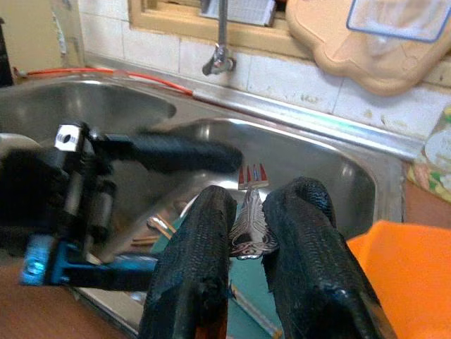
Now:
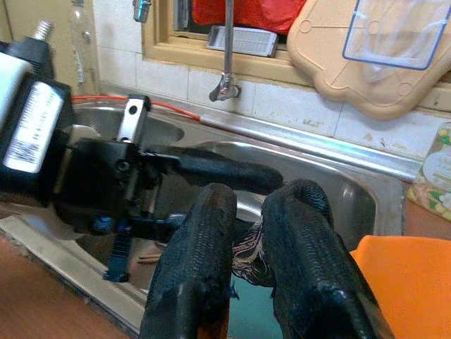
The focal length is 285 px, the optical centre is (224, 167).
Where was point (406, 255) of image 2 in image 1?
[411, 247]
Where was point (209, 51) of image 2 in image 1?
[202, 20]
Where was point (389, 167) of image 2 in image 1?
[389, 146]
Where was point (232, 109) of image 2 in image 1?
[227, 84]
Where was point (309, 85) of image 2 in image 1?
[308, 57]
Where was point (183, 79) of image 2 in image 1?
[174, 50]
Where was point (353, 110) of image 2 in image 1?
[354, 85]
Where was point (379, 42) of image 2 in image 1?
[386, 11]
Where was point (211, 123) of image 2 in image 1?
[205, 99]
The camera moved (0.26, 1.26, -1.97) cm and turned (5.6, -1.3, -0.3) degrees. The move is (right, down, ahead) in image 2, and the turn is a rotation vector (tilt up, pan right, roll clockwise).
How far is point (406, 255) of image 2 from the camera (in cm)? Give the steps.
In image 1: (411, 247)
Lens distortion: small
Corrected for the turn = (411, 247) rotated by (-5.6, 1.3, 0.3) degrees = (426, 281)
Shift in y = 281 - 255 = 26 px
Pixels from centre = 281 - 167 = 114 px
Depth = (focal length * move down - pixels from centre * move ahead) / shift = (285 * 1.26 - 114 * (-1.97)) / 26 = (359.1 - (-224.58)) / 26 = 583.68 / 26 = 22.4 cm
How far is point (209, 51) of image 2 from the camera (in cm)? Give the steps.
In image 1: (202, 20)
Lens distortion: small
Corrected for the turn = (202, 20) rotated by (-5.6, 1.3, 0.3) degrees = (210, 54)
Shift in y = 54 - 51 = 3 px, too small to triangulate
Depth by eye ~ 68.2 cm
